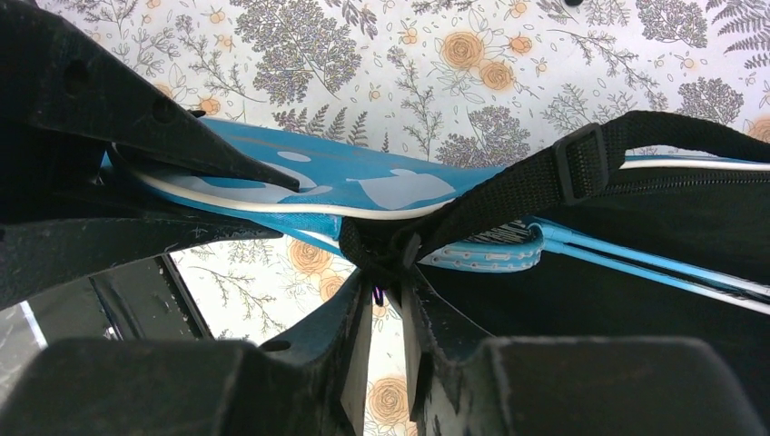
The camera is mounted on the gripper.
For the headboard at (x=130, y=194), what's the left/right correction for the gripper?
I can't find the headboard in this picture.
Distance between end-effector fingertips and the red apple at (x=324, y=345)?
I'd need a view that shows the red apple, and this one doesn't.
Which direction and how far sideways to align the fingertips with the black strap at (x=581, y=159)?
About 5.9 cm right, I think.
